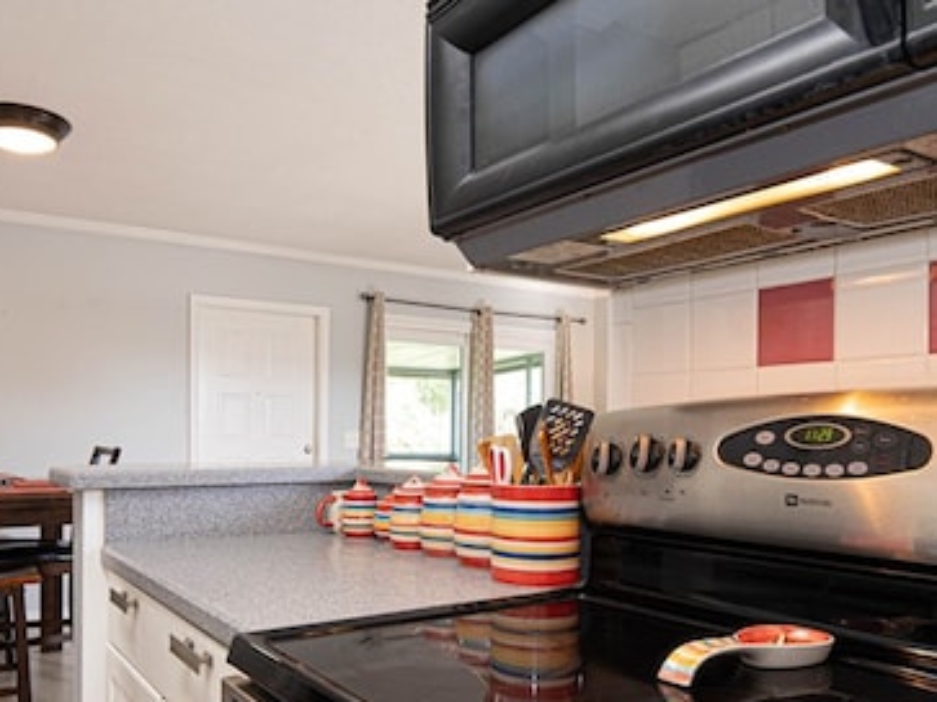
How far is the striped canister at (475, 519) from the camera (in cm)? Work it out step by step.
Edges: (475, 470), (473, 567)
Physical size ≈ 17.1 cm
Size in the image = √((475 - 473)² + (567 - 470)²) = 97 px
Focal length ≈ 830 px
Depth = focal length × physical size / size in the image = 830 × 17.1 / 97 = 146.3 cm
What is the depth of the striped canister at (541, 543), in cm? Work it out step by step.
Edges: (535, 485), (535, 588)
Physical size ≈ 15.6 cm
Size in the image = 588 - 485 = 103 px
Depth = focal length × physical size / size in the image = 830 × 15.6 / 103 = 125.7 cm
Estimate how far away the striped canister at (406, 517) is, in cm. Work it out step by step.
Edges: (411, 477), (405, 550)
Physical size ≈ 14.9 cm
Size in the image = √((411 - 405)² + (550 - 477)²) = 73 px
Depth = focal length × physical size / size in the image = 830 × 14.9 / 73 = 169.4 cm
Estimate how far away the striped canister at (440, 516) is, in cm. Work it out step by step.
Edges: (449, 464), (441, 557)
Physical size ≈ 17.9 cm
Size in the image = √((449 - 441)² + (557 - 464)²) = 93 px
Depth = focal length × physical size / size in the image = 830 × 17.9 / 93 = 159.8 cm
